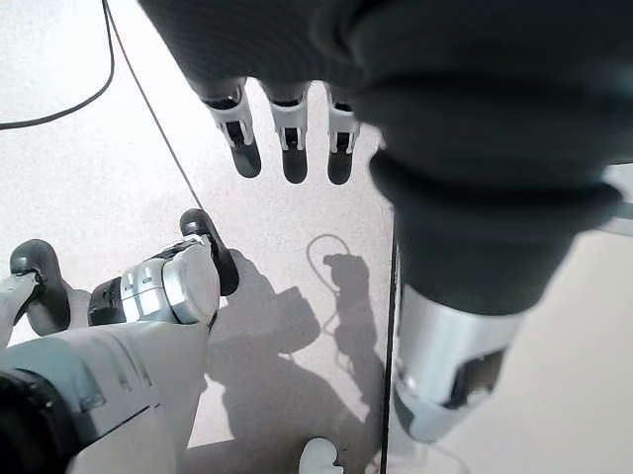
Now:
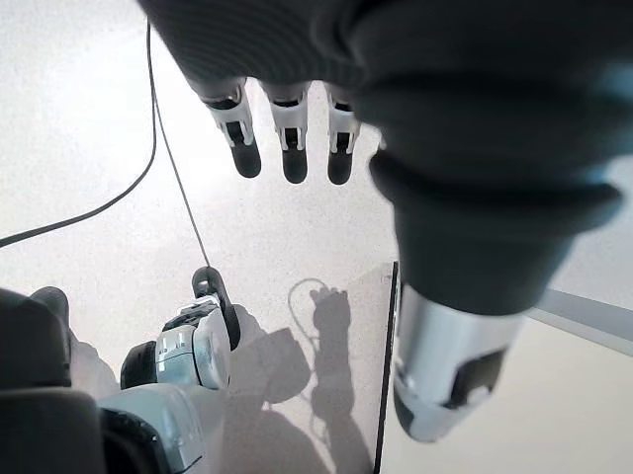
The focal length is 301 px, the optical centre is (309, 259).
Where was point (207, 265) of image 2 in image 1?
[197, 208]
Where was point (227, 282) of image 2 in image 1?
[218, 225]
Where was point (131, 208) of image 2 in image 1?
[103, 149]
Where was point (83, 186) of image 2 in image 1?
[48, 127]
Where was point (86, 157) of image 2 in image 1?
[45, 94]
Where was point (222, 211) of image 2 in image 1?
[201, 146]
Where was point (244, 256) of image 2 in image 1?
[232, 195]
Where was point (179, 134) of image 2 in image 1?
[142, 58]
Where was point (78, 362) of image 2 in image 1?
[79, 314]
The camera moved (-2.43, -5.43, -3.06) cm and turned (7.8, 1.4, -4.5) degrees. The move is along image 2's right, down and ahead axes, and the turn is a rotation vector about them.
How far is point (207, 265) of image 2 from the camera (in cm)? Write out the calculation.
Same point in image 1: (197, 208)
Lens distortion: small
Corrected for the turn = (197, 208) rotated by (-7.8, -1.4, 4.5) degrees = (193, 240)
Shift in y = 240 - 265 = -25 px
Pixels from centre = 240 - 259 = -19 px
Depth = (focal length * move down - pixels from centre * move ahead) / shift = (301 * (-5.43) - (-19) * (-3.06)) / (-25) = (-1634.43 - 58.14) / (-25) = -1692.57 / (-25) = 67.7 cm
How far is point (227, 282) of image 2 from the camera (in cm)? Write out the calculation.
Same point in image 1: (218, 225)
Lens distortion: small
Corrected for the turn = (218, 225) rotated by (-7.8, -1.4, 4.5) degrees = (212, 259)
Shift in y = 259 - 282 = -23 px
Pixels from centre = 259 - 259 = 0 px
Depth = (focal length * move down - pixels from centre * move ahead) / shift = (301 * (-5.43) - 0 * (-3.06)) / (-23) = (-1634.43 - 0) / (-23) = -1634.43 / (-23) = 71.1 cm
